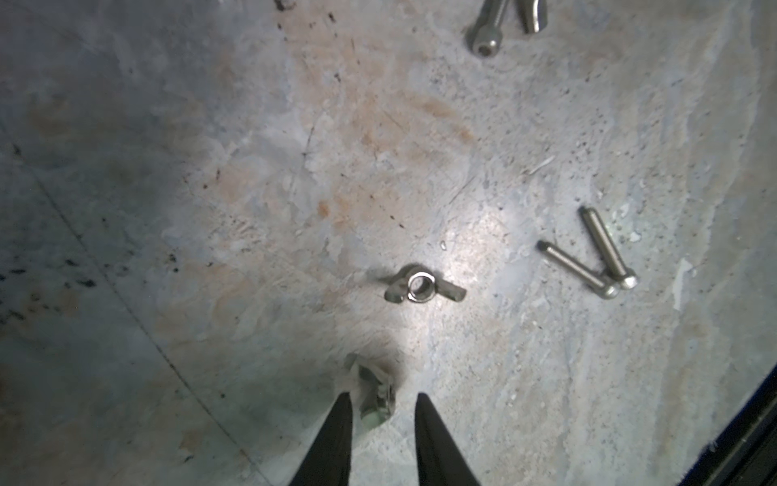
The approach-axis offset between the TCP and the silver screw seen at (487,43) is 1.7 inches.
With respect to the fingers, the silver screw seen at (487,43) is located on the right.
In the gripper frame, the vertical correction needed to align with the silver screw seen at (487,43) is 4.0 inches up.
